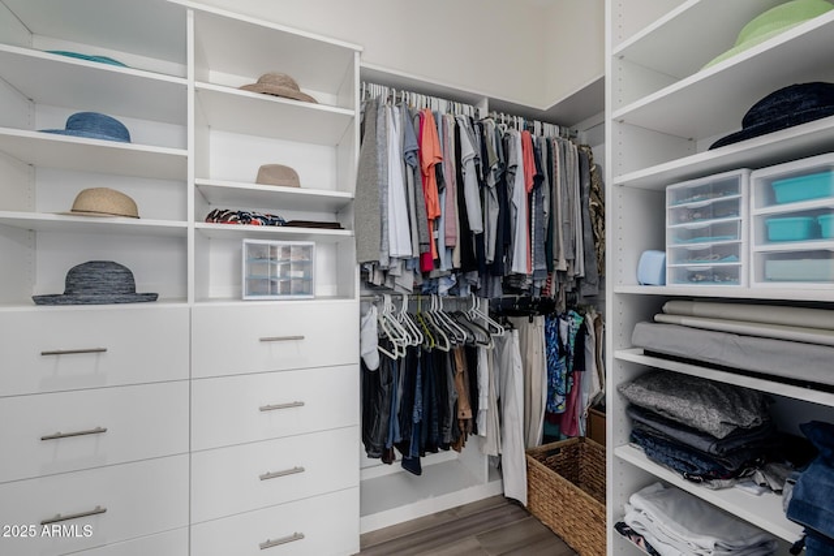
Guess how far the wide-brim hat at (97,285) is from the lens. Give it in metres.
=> 1.35 metres.
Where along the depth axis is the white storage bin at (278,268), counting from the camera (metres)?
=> 1.68 metres.
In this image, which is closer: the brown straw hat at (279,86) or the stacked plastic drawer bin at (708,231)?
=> The stacked plastic drawer bin.
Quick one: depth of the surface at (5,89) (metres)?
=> 1.40 metres.
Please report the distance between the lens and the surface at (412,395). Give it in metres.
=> 1.69 metres.
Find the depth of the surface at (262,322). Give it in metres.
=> 1.50 metres.
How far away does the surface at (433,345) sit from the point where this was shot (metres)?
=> 1.72 metres.
